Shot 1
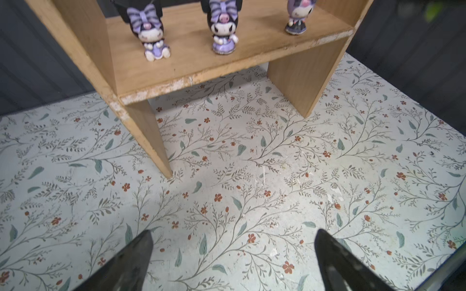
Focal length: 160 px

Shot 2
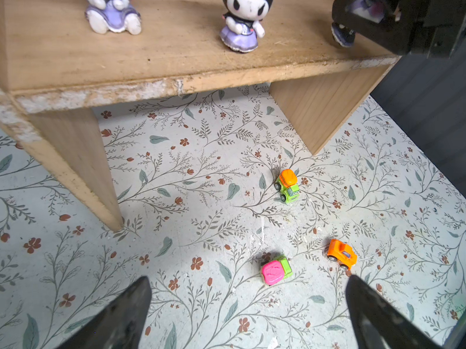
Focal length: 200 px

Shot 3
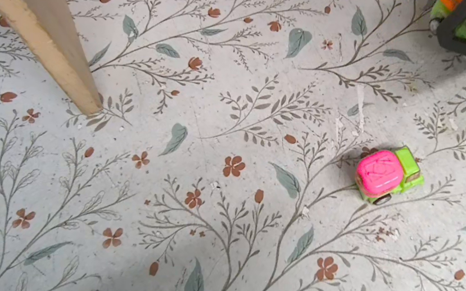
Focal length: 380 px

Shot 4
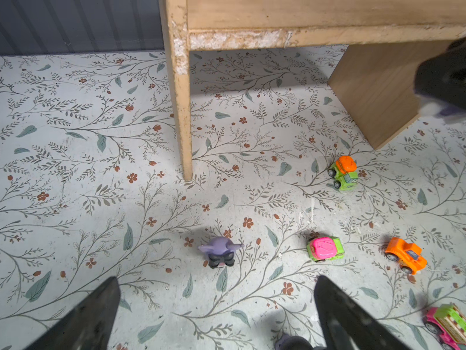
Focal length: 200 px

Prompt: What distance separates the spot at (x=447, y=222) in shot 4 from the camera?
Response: about 367 mm

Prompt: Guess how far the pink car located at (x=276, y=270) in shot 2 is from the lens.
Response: about 262 mm

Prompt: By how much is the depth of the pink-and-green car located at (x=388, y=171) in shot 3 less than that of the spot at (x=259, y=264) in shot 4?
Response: 43 mm

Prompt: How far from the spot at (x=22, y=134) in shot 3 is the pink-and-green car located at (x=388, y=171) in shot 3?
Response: about 270 mm

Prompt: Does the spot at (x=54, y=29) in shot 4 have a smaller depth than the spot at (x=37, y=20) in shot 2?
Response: no

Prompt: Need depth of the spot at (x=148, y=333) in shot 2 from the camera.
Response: about 237 mm

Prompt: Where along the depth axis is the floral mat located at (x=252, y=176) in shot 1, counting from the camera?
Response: about 366 mm

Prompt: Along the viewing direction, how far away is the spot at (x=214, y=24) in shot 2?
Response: about 177 mm

